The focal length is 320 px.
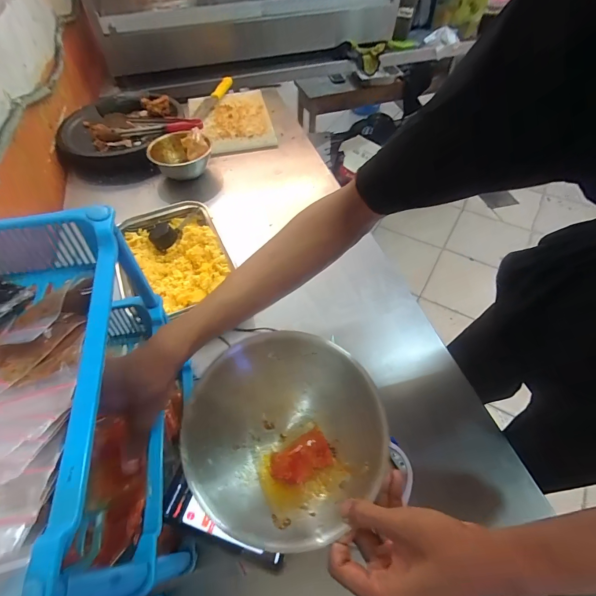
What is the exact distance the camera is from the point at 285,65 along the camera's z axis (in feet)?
4.082

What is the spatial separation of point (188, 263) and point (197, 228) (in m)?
0.080

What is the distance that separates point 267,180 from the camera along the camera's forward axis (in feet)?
2.817

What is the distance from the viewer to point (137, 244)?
2.153ft

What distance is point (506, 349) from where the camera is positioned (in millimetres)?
499

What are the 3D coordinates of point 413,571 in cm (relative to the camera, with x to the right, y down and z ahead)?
(8.2, 19.7, 21.9)

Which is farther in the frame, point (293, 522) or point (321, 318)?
point (321, 318)

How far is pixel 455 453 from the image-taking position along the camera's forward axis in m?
0.473

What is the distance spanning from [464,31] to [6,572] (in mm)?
1886

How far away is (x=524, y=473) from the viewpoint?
0.449 meters

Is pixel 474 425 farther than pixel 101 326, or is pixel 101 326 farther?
pixel 474 425

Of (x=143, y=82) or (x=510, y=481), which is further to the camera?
(x=143, y=82)

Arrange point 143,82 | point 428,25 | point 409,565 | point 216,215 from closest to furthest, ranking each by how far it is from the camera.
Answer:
point 409,565, point 216,215, point 143,82, point 428,25

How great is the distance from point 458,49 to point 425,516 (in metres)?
1.740

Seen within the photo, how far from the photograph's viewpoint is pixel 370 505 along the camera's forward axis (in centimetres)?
25.6

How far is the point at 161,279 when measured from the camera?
24.73 inches

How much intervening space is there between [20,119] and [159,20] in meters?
0.639

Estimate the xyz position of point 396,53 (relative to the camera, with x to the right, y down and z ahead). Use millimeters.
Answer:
(367, -928, 1310)

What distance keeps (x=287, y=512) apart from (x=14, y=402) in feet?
0.827

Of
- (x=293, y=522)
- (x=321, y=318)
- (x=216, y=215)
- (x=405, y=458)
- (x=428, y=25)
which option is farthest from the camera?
(x=428, y=25)

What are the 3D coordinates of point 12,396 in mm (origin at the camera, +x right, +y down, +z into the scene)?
(-197, 68, 201)

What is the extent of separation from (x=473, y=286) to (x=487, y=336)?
1124 millimetres

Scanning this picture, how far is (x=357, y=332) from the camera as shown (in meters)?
0.575
